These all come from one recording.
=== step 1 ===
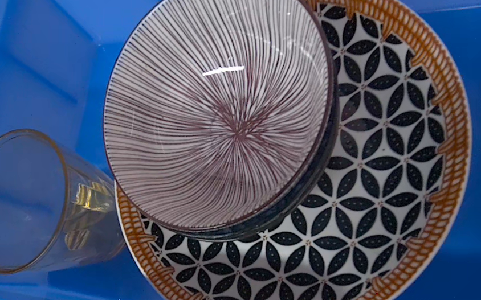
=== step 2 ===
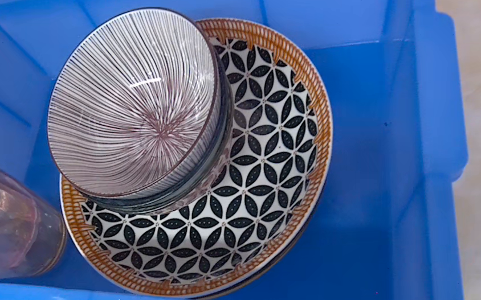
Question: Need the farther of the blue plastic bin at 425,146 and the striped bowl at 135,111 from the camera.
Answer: striped bowl

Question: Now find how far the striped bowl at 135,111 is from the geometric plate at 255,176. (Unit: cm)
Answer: 9.5

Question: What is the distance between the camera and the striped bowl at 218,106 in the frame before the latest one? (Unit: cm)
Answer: 22.3

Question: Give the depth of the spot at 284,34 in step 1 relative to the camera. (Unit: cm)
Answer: 19.1

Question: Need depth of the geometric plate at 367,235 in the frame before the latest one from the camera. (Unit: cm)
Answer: 21.3

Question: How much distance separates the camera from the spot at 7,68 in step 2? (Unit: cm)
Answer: 36.0

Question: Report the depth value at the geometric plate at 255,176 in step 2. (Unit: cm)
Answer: 28.1

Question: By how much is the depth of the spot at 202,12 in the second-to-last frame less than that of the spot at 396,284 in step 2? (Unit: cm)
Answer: 4.7

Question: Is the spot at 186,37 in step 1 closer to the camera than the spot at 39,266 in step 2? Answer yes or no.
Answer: yes

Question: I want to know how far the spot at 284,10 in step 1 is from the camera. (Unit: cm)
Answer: 18.1

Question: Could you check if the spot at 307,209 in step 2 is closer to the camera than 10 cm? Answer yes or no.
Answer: no

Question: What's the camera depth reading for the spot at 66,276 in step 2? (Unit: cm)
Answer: 30.8

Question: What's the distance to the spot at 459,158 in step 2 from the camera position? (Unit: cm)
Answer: 18.9

